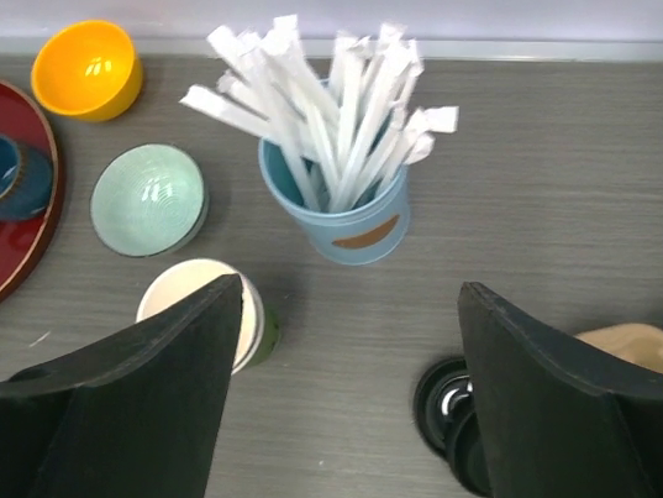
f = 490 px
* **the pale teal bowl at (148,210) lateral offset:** left: 20.8cm
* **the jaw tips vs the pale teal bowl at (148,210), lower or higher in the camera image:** lower
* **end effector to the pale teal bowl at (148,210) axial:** 24.5cm
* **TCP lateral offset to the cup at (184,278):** left: 12.5cm
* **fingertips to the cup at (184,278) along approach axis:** 12.0cm
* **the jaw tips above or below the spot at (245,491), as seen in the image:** above
